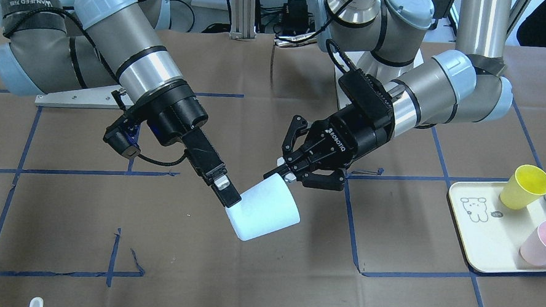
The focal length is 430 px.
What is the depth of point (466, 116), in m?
0.724
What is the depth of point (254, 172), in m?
0.977
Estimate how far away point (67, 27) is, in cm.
92.7
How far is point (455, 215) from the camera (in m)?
0.941
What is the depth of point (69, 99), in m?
1.043
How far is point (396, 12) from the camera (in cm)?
92.7
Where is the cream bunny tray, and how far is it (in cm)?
(493, 235), 91.9 cm
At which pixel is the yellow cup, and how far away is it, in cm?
(528, 182), 94.4 cm
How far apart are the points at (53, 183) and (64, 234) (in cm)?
13.7
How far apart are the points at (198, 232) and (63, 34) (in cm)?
43.1
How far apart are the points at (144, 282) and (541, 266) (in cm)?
80.4
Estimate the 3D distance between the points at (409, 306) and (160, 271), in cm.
49.3
